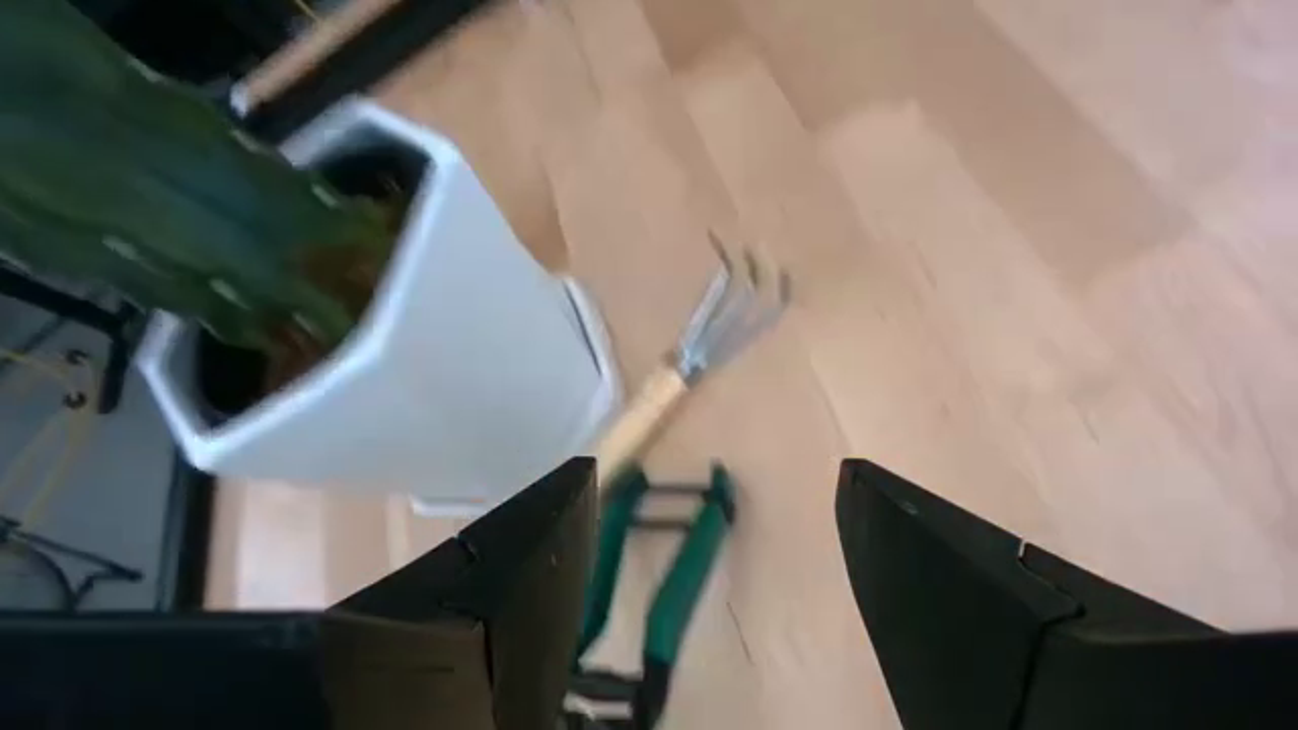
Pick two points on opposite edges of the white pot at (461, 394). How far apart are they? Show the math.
Physical span ≈ 12.1 cm
Edges: (227, 475), (510, 229)
Span in the image = √((510 - 227)² + (475 - 229)²) = 375 px
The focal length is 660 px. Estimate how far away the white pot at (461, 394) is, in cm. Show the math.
Distance = focal length × physical span / span in the image = 660 × 12.1 / 375 = 21.3 cm
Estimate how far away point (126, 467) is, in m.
2.085
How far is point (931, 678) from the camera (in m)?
0.076
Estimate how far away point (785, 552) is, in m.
0.252
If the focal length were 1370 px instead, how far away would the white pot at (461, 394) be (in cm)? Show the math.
Distance = focal length × physical span / span in the image = 1370 × 12.1 / 375 = 44.2 cm
